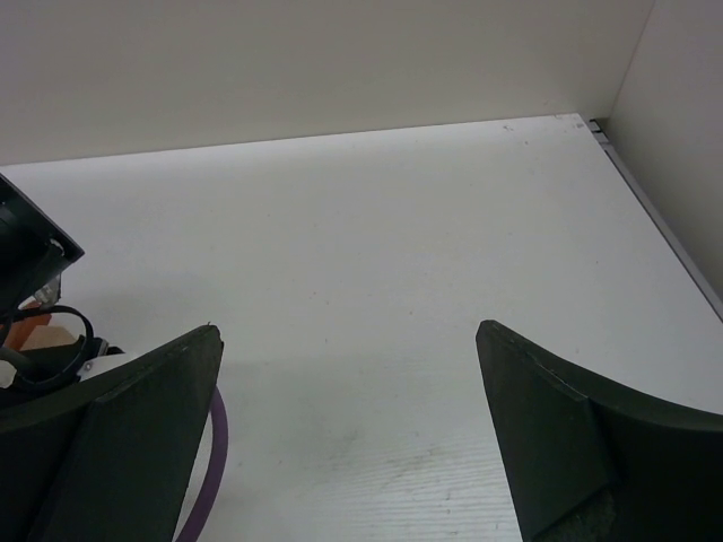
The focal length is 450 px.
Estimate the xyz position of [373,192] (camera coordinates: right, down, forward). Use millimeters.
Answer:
(12, -102, 560)

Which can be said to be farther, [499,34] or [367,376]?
[499,34]

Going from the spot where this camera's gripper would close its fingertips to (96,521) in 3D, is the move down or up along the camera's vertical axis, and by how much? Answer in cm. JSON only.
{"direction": "down", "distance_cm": 2.6}

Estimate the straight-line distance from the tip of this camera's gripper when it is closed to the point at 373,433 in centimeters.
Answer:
24.6

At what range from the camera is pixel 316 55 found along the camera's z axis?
561 mm

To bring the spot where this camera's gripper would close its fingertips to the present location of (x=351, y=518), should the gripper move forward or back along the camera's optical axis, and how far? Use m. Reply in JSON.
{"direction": "forward", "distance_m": 0.179}

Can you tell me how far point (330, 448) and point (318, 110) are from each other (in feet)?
1.482

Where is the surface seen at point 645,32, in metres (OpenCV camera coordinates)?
(0.353, -0.303, 0.552)

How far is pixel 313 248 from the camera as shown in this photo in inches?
19.88

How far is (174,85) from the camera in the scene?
580mm

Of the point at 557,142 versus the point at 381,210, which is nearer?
the point at 381,210

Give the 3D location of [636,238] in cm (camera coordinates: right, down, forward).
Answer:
(29.8, -3.9, 48.4)

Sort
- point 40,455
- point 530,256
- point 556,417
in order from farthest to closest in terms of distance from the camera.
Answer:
point 530,256, point 556,417, point 40,455

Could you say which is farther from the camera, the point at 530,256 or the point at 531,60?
the point at 531,60

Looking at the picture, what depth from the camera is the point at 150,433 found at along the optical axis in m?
0.101

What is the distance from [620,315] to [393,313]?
217mm

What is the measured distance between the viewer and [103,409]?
0.272 feet

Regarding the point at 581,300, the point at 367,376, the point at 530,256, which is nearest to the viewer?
the point at 367,376

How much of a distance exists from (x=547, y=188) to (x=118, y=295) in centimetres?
51.2

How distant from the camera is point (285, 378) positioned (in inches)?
15.93

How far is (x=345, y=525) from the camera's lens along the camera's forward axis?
32.6 cm

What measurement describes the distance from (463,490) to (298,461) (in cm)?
13.0

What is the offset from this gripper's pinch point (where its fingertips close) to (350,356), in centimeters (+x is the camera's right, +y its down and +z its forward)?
(-0.7, 5.7, 26.6)

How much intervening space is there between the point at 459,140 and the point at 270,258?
1.026 feet

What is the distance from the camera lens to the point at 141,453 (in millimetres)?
97

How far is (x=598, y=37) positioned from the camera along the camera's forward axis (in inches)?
22.06

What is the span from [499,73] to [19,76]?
620 millimetres
